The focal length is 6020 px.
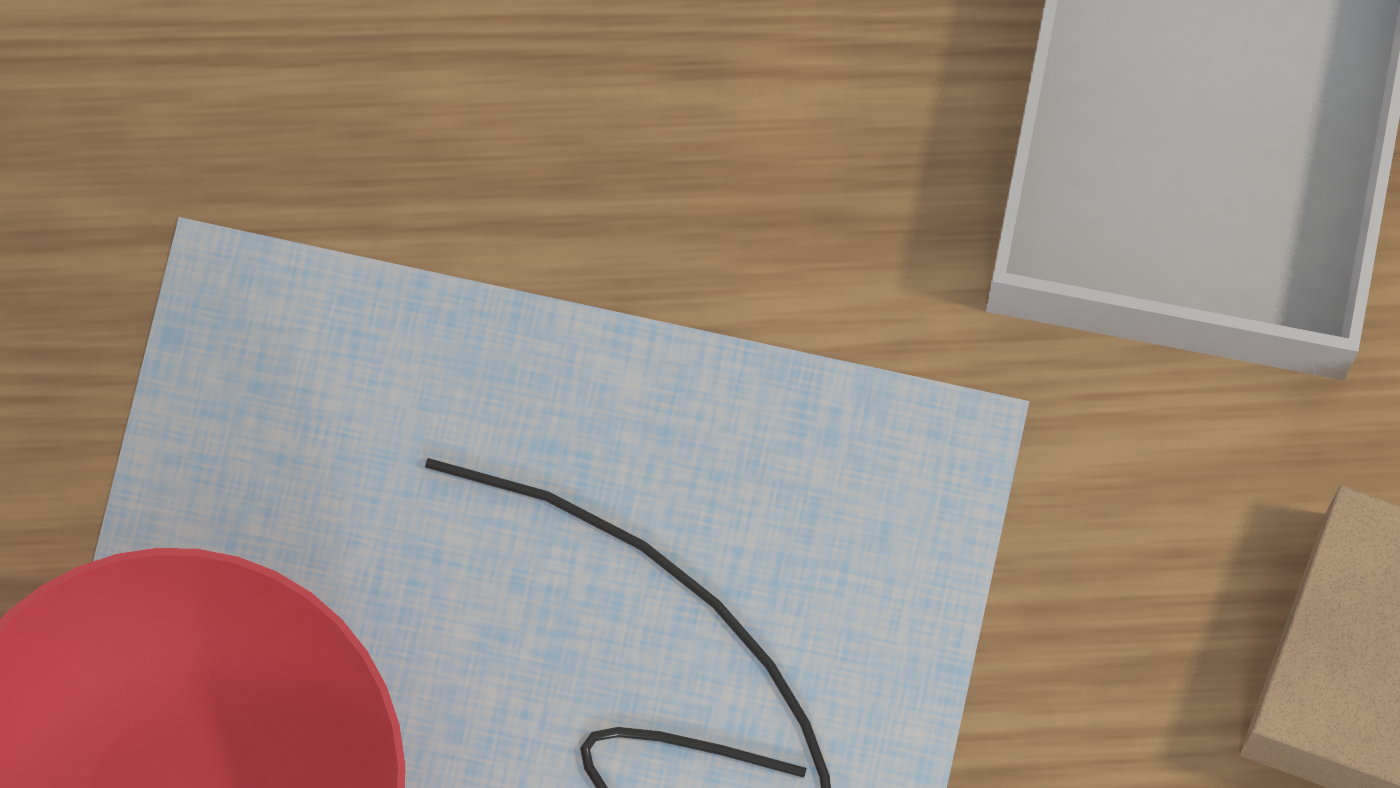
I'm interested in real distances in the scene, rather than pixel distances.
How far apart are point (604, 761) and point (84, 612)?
21.9 centimetres

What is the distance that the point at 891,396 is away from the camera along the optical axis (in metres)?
2.48

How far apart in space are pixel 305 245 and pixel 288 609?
17.1cm

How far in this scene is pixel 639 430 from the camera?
2.47 meters

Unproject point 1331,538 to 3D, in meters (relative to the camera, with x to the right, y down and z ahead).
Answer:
(0.253, 0.058, 2.407)

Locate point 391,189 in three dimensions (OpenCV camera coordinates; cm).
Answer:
(-12.8, -8.5, 249.6)

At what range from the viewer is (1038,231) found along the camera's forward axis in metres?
2.49

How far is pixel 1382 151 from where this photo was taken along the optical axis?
245.0cm

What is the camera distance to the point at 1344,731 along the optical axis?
7.840 ft

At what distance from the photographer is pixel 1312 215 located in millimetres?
2494

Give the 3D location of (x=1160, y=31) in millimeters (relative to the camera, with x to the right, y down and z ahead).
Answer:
(192, -151, 2511)

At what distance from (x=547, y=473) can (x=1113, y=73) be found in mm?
290

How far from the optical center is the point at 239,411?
8.113 feet

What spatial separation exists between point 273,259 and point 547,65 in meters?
0.14

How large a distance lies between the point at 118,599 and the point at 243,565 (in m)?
0.06

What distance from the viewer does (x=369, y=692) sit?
2391mm

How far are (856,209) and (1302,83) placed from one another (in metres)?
0.19

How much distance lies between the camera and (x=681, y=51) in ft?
8.24
